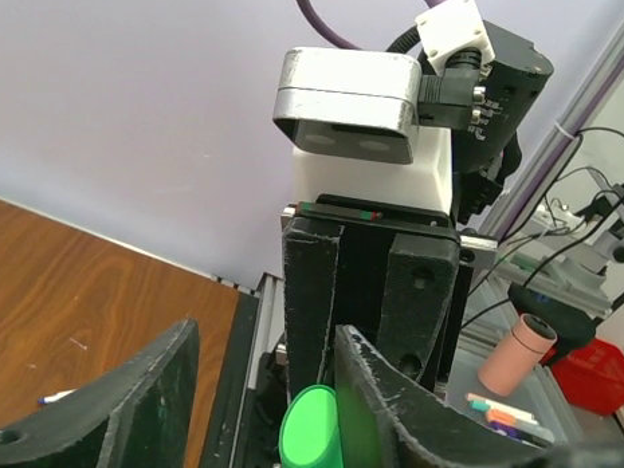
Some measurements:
The spot at [164, 65] appears at a camera distance of 738 millimetres.
In this image, the depth of the spot at [252, 297] is roughly 844 millimetres.
From the lens, the spot at [596, 177] is about 942 millimetres away.
Of the spot at [568, 313] and the spot at [275, 188], nearest the camera position is the spot at [275, 188].
The photo places the spot at [54, 81] at a depth of 753 millimetres.
Seen from the camera, the spot at [192, 51] lies at a depth of 729 millimetres.
